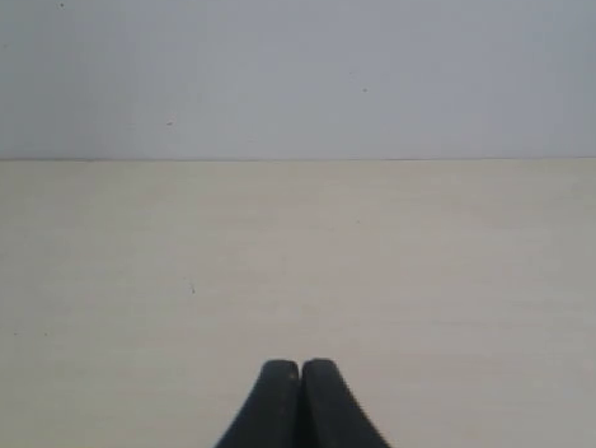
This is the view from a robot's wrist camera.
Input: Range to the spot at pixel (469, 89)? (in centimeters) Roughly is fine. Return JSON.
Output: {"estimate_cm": 63}
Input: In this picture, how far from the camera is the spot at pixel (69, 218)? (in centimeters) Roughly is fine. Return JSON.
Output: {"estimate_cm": 56}
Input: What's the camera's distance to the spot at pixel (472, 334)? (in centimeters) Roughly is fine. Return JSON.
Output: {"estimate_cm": 41}
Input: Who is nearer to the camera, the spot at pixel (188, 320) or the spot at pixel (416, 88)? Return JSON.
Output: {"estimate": "spot at pixel (188, 320)"}
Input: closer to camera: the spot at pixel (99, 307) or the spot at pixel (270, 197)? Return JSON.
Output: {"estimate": "spot at pixel (99, 307)"}
